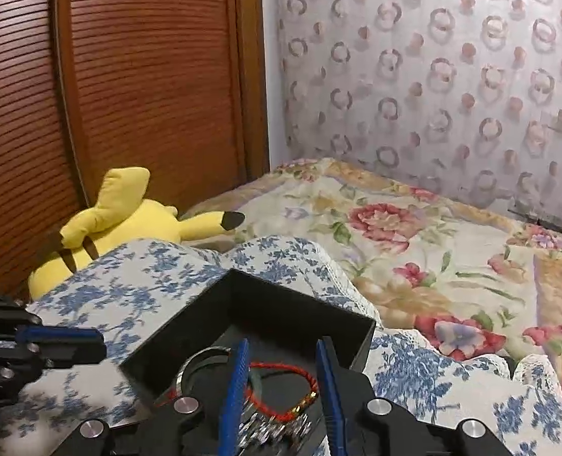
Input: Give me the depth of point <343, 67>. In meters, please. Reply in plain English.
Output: Point <343, 67> has a depth from the camera of 1.82 m.
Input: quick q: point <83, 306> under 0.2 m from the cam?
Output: no
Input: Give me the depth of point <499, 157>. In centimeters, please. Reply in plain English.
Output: Looking through the camera, point <499, 157> is about 150 cm away.
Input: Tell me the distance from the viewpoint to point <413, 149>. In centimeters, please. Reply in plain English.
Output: In this image, the depth of point <413, 149> is roughly 181 cm.
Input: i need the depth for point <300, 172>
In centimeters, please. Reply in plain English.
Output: Point <300, 172> has a depth from the camera of 132 cm.
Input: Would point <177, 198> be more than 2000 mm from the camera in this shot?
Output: no
